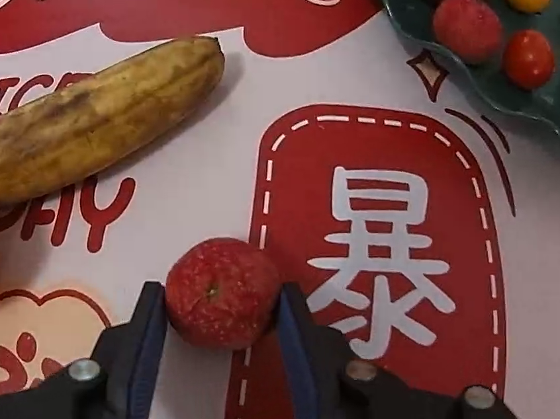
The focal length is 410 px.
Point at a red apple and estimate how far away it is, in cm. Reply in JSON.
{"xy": [220, 289], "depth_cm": 10.6}
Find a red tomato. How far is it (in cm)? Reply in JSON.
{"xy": [529, 56], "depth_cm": 13.4}
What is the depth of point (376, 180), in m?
0.144
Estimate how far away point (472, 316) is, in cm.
11.6
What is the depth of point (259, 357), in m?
0.121
